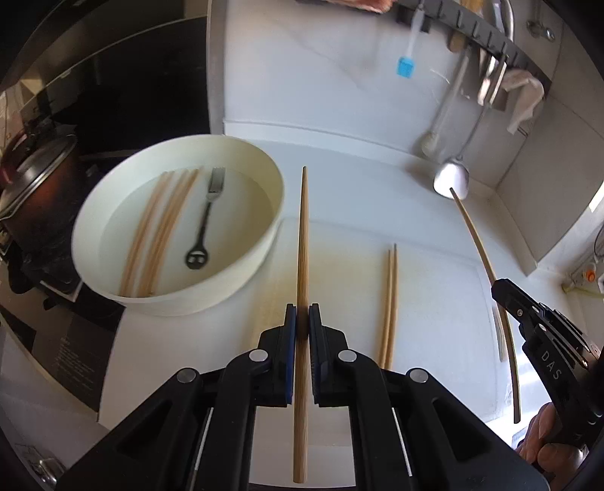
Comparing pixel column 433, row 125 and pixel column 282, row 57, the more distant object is pixel column 433, row 125.
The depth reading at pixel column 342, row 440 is 16 cm.
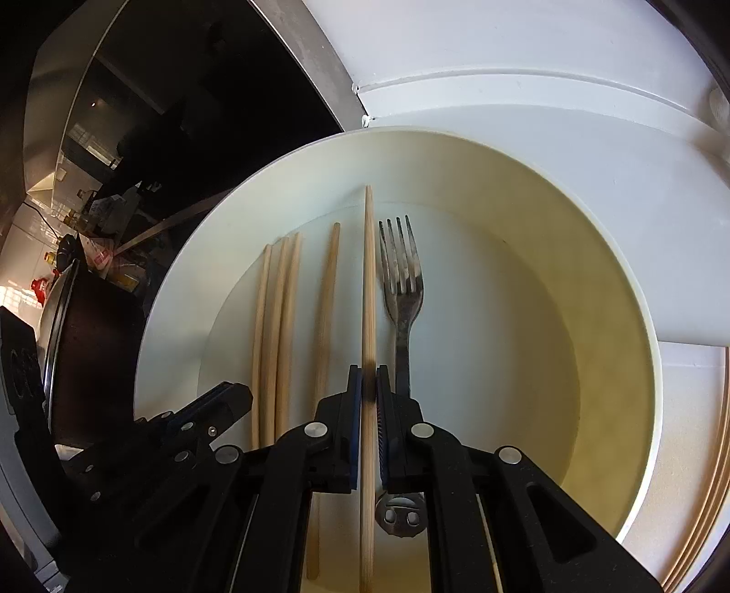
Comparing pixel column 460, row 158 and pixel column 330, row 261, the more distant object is pixel column 330, row 261.
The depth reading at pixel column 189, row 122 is 20 cm.
